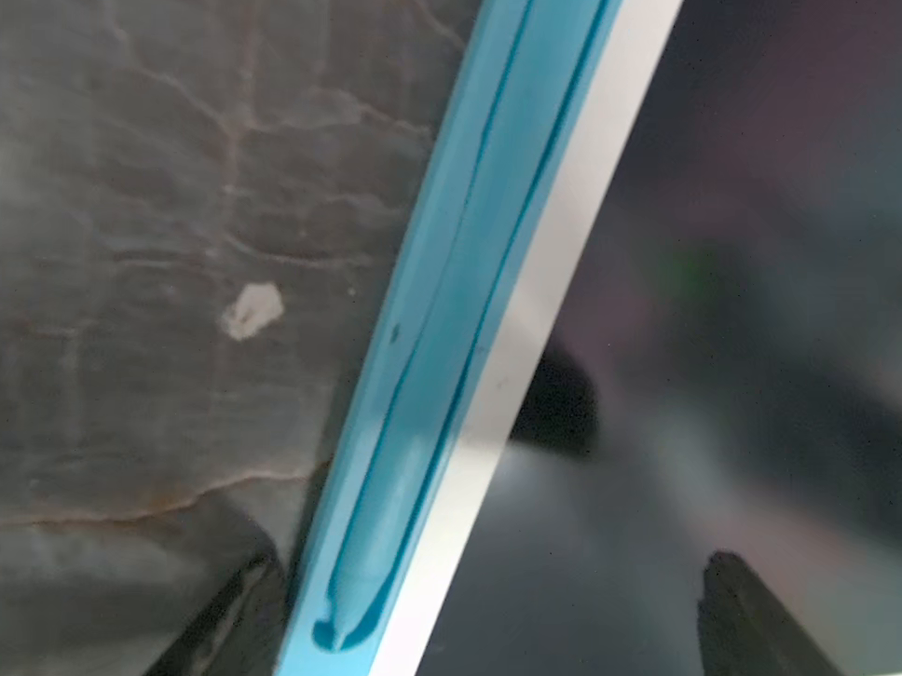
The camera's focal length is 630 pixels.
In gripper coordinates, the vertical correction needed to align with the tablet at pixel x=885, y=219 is 4.2 centimetres up.
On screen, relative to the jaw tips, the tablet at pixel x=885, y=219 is higher.
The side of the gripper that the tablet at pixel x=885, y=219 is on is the right.
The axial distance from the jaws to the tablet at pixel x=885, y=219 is 3.9 centimetres.
